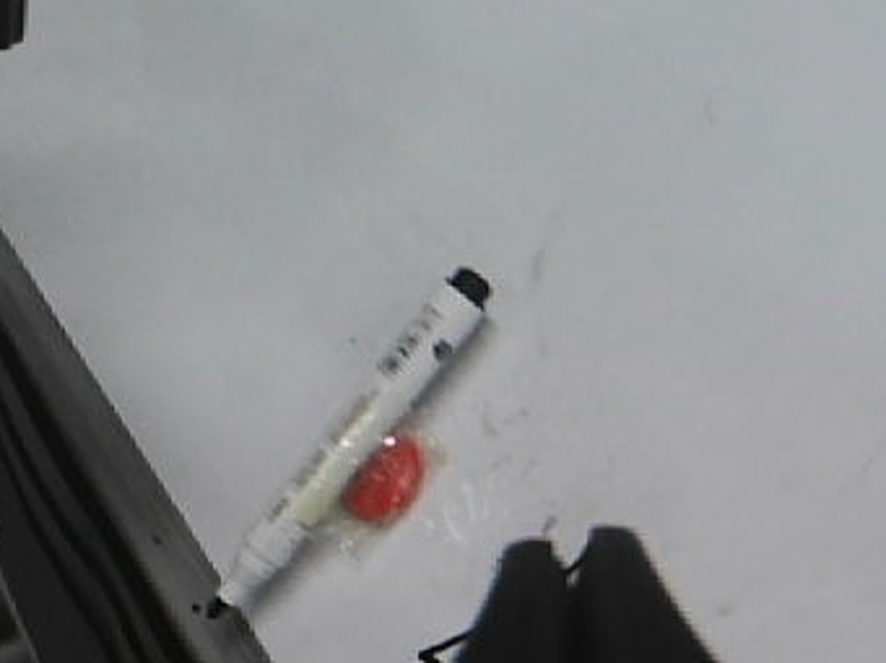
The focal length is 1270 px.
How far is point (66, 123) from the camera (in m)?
0.559
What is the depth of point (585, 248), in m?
0.399
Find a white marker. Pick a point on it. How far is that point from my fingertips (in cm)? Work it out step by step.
Where the fingertips would meet: at (583, 630), depth ≈ 11.7 cm
White marker: at (453, 313), depth ≈ 37.9 cm
Forward = object depth - fingertip depth = 37.9 - 11.7 = 26.2 cm
Right of the fingertips ≈ -3.7 cm
Down from the fingertips ≈ -2.3 cm
Total distance = √(forward² + right² + down²) = √(26.2² + (-3.7)² + (-2.3)²) = 26.6 cm
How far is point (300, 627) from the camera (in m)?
0.384
